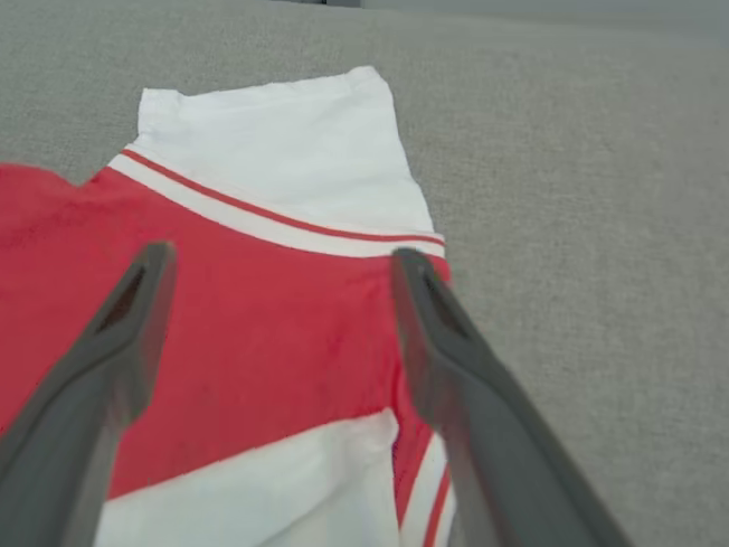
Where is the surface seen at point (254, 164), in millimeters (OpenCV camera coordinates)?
(-54, -54, 262)

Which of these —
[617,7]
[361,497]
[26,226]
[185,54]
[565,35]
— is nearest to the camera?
[361,497]

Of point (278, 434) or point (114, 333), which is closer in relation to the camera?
point (114, 333)

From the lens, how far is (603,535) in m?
0.063

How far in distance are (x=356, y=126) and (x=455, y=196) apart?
0.206 feet

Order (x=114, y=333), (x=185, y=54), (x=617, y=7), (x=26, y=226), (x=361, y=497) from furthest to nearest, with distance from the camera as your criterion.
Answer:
1. (x=617, y=7)
2. (x=185, y=54)
3. (x=26, y=226)
4. (x=361, y=497)
5. (x=114, y=333)

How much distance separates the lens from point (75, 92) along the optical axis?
0.930 ft

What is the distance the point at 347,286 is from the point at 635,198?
146 mm

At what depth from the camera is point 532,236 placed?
0.258m

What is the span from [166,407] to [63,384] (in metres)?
0.147

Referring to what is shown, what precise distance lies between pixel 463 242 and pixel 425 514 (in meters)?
0.113

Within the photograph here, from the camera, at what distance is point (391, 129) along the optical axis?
280mm

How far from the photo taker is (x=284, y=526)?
0.628 ft

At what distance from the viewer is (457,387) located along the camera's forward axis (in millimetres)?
80

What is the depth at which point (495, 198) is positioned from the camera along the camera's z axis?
266 mm

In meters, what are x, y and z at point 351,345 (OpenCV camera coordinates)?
(-0.006, 0.028, 0.225)

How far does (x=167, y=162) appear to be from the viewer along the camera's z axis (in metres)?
0.258

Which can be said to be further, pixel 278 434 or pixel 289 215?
pixel 289 215

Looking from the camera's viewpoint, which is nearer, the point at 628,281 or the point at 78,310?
the point at 78,310

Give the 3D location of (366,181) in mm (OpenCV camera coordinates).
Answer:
(0, -44, 262)

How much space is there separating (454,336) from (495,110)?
236mm

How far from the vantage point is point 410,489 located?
20.5cm

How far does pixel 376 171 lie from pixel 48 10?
259mm
